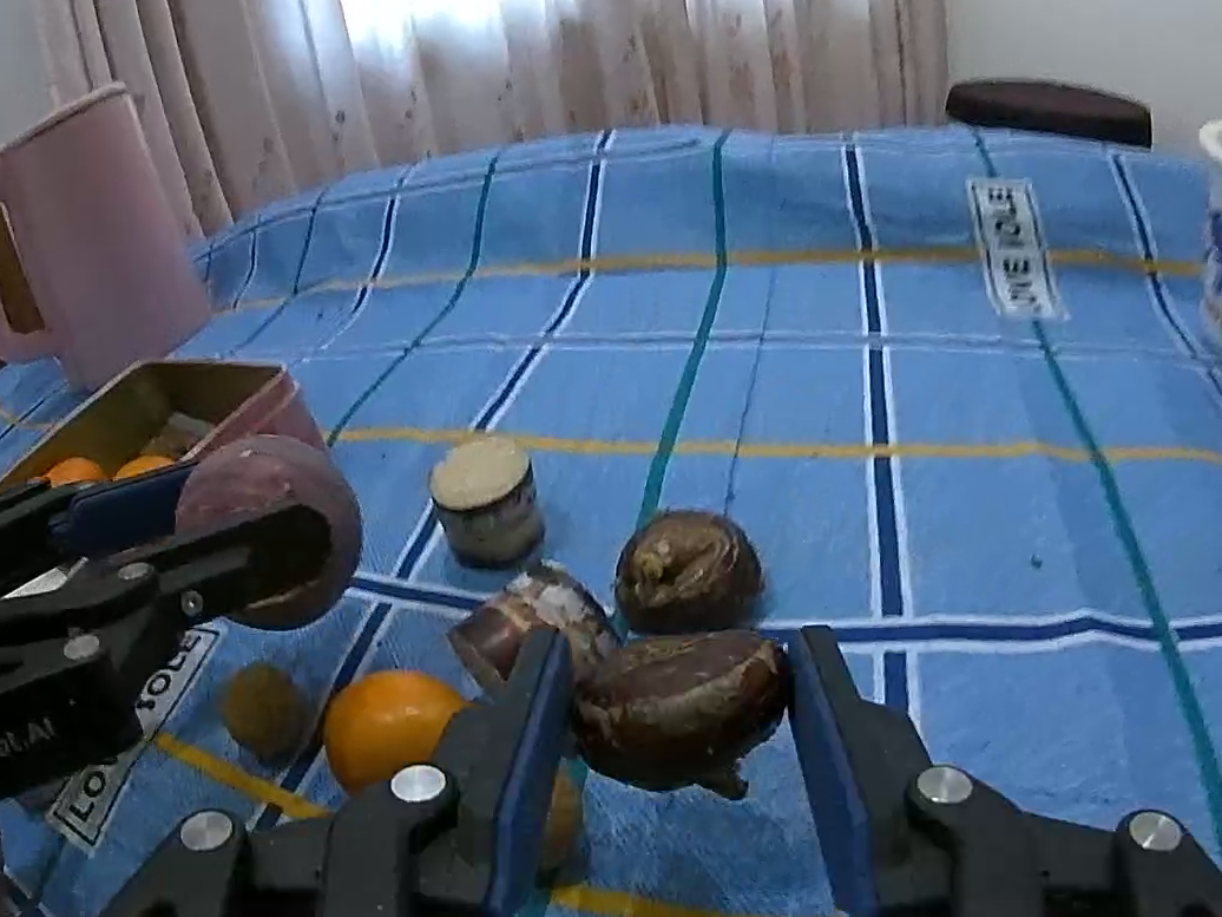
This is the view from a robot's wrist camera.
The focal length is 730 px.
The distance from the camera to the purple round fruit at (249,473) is 14.6 cm.
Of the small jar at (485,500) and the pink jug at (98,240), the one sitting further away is the pink jug.
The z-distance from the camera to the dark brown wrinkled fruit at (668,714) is 10.2 cm.
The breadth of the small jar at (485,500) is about 3.1 cm.
